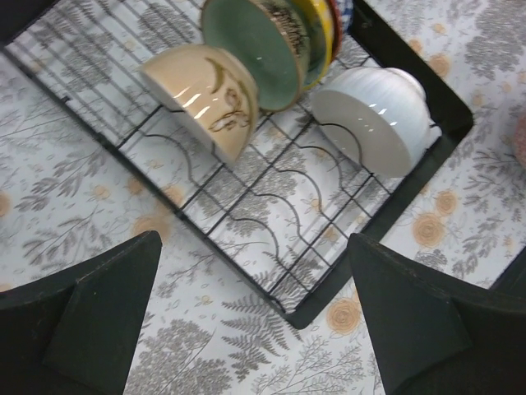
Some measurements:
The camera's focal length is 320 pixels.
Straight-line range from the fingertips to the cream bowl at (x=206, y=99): 0.14 m.
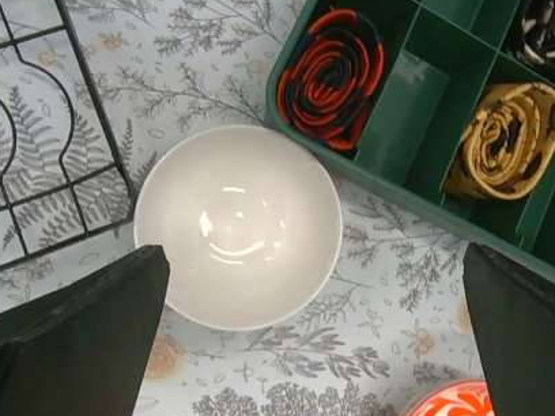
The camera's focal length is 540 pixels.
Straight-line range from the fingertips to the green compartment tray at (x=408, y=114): 0.27 m.
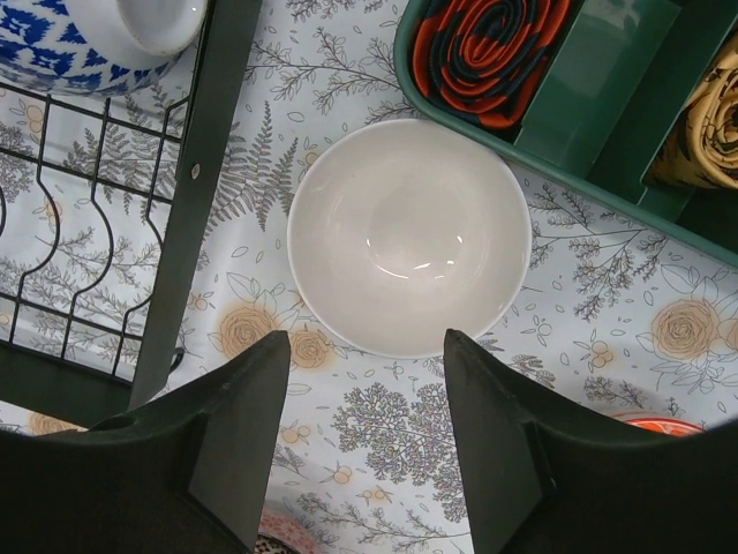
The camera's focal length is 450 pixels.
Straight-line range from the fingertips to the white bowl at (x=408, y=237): 0.14 m.
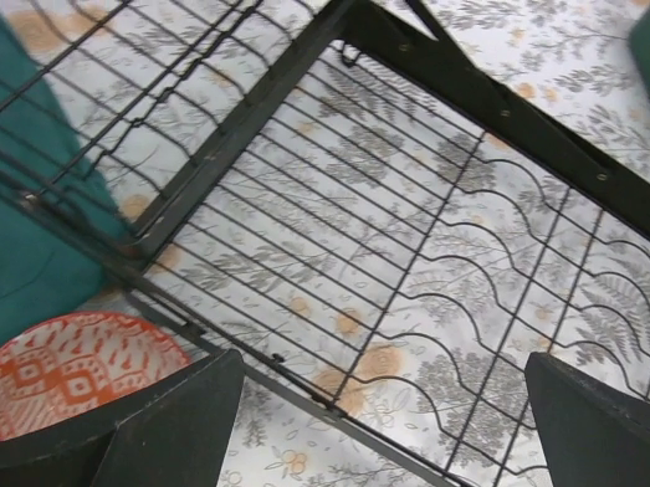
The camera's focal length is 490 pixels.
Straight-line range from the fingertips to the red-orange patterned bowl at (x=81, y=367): 0.23 m.
